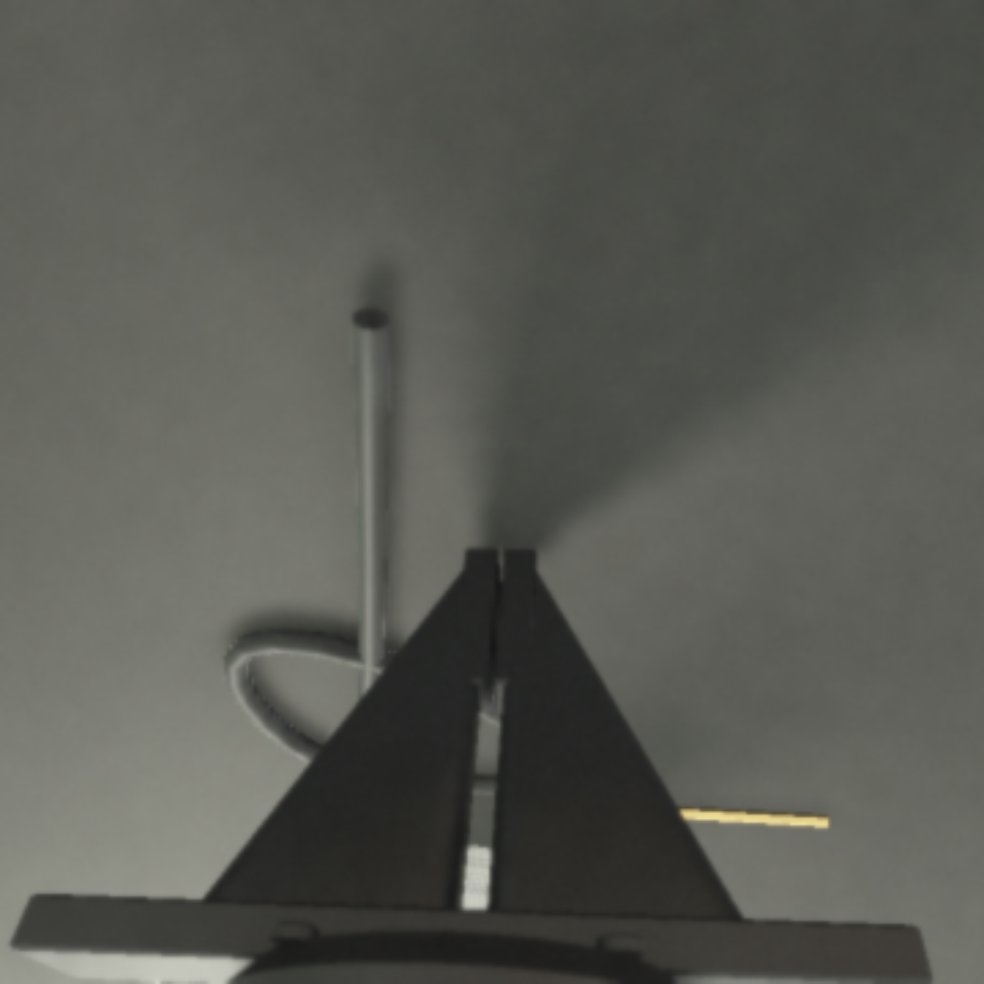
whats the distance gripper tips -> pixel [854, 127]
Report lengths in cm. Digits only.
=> 8.3
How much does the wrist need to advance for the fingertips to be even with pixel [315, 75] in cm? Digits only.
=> 0.7
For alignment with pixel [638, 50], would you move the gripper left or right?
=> right
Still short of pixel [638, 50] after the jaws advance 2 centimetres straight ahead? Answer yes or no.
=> No
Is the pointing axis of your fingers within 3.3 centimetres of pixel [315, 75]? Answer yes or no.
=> No
